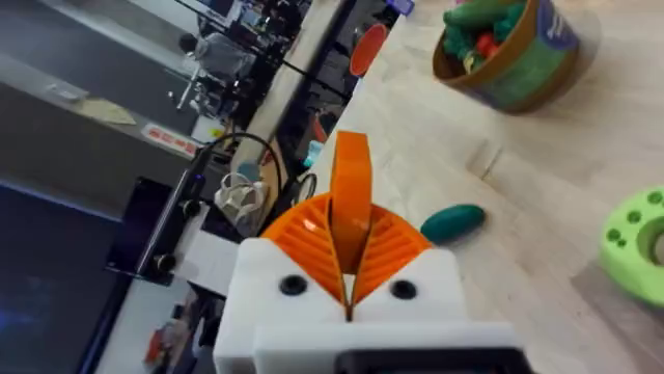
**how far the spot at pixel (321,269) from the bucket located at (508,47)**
34.1 cm

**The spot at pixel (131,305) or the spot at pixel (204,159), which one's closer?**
the spot at pixel (204,159)

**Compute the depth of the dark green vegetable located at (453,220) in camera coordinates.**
43.4 cm

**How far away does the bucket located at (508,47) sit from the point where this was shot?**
37.1 cm

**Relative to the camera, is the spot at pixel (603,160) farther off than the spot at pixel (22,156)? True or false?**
false

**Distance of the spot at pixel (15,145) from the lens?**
279.5 cm

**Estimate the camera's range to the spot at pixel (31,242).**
251.3 cm

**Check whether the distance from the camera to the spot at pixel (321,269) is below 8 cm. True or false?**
false

